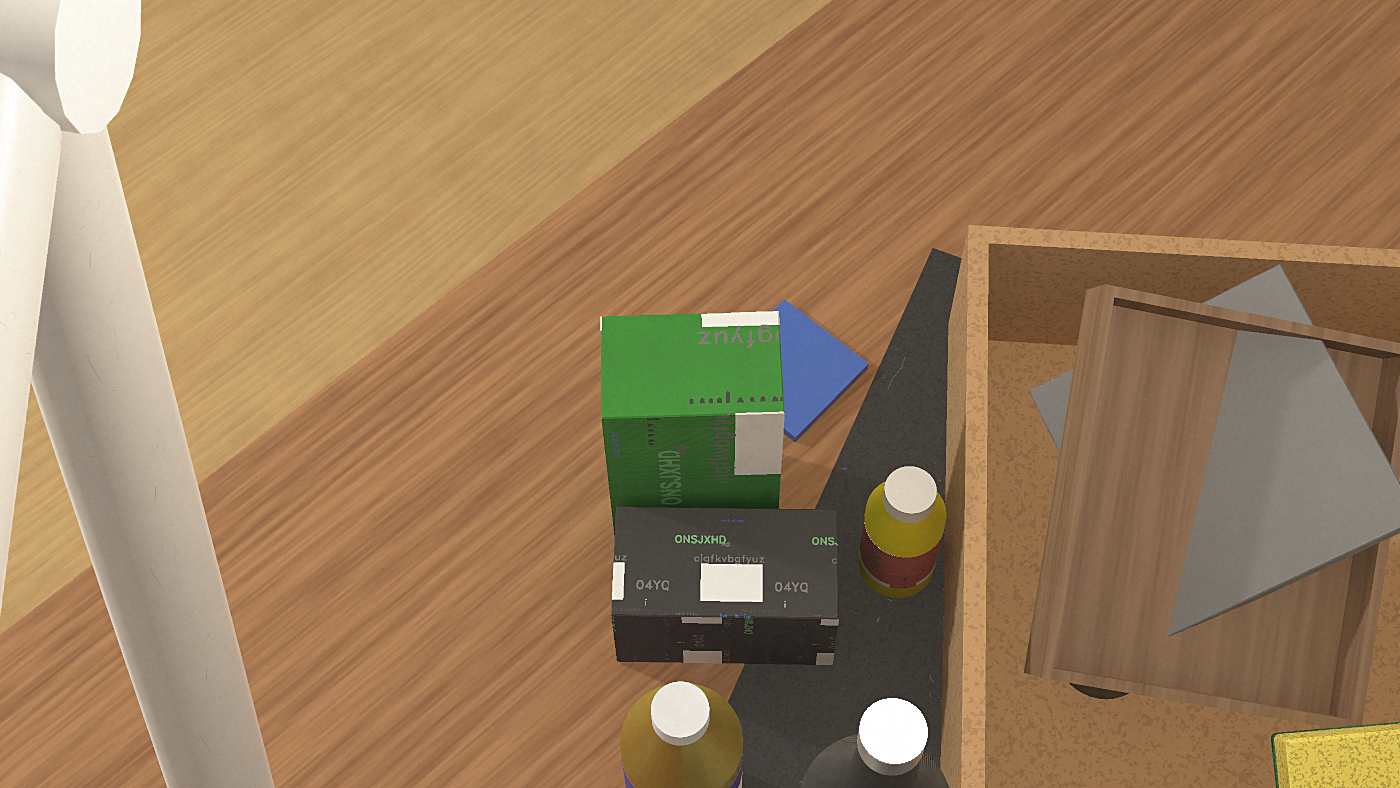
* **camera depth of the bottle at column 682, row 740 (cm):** 102.8
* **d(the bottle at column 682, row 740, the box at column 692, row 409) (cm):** 18.4
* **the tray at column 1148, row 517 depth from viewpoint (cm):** 112.4
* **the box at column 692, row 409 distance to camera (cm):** 110.1
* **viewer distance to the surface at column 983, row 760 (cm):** 106.5
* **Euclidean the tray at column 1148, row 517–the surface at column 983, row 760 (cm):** 17.1
